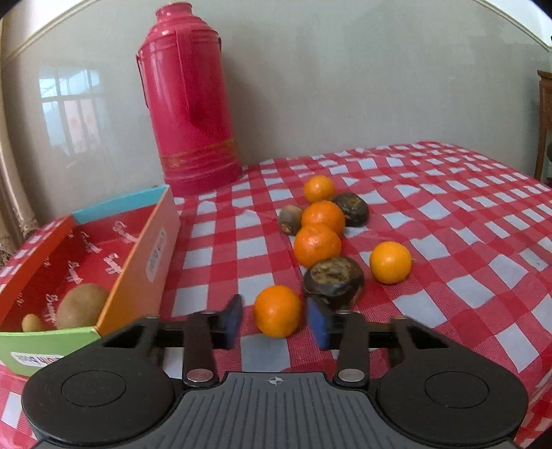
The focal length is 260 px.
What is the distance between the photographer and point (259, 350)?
15.3cm

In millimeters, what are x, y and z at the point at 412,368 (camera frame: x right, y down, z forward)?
(38, 36, 59)

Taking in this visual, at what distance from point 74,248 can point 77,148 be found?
36.1 centimetres

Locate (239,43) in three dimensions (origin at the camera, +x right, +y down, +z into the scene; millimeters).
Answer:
(-78, -411, 425)

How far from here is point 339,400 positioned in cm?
5.2

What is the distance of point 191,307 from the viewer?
0.194 metres

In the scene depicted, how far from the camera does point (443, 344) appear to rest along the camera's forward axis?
6.9 cm

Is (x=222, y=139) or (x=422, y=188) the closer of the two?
(x=422, y=188)

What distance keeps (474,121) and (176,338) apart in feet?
2.979

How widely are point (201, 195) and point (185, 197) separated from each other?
0.105 ft

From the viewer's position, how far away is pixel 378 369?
0.122m

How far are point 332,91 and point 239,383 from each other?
59.3 cm

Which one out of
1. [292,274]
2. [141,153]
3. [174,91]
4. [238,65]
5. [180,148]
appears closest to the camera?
[292,274]

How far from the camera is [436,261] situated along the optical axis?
194 mm

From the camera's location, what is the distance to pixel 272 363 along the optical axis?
0.469 feet

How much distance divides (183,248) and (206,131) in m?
0.209

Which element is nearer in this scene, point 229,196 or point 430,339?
point 430,339

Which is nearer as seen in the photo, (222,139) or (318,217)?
(318,217)

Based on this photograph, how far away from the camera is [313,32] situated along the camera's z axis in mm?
429

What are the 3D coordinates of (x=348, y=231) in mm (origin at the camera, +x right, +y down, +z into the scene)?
(73, -7, 256)

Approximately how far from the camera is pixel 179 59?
0.299m

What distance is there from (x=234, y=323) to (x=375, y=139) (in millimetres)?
599

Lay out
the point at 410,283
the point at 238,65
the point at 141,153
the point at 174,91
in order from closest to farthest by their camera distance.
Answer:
1. the point at 410,283
2. the point at 174,91
3. the point at 238,65
4. the point at 141,153
